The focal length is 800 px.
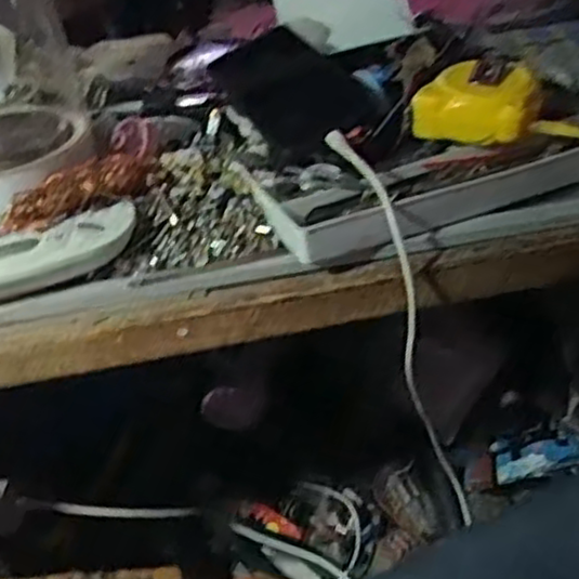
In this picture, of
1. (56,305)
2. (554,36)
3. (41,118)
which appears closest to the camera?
(56,305)

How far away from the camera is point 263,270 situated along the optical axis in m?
0.528

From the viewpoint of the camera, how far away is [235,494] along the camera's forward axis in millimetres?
890

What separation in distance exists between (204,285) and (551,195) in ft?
0.793

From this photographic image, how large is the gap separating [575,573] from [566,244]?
0.202 meters

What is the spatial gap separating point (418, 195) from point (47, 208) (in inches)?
9.90

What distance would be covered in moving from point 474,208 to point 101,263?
250 millimetres

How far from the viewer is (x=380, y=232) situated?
512 mm

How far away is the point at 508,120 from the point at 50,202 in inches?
12.40

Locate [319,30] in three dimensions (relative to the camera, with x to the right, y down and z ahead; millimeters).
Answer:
(26, -225, 699)

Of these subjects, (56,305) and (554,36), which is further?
(554,36)

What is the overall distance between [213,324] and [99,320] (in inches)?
2.93

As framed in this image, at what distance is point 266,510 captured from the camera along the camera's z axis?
32.80 inches

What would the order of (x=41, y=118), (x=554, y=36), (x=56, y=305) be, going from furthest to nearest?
(x=554, y=36)
(x=41, y=118)
(x=56, y=305)

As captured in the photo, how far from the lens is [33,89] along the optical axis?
688 millimetres

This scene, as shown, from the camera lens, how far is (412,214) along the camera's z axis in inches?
20.46

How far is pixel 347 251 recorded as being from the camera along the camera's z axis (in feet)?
1.681

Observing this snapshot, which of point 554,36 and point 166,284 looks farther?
point 554,36

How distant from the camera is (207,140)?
24.96 inches

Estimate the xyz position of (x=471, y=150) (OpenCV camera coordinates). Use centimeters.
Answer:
(12.8, -9.7, 56.9)

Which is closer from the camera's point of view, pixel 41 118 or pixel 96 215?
pixel 96 215

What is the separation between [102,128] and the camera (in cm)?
64.0

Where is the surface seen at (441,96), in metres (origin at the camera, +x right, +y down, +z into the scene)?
(0.103, -0.131, 0.550)
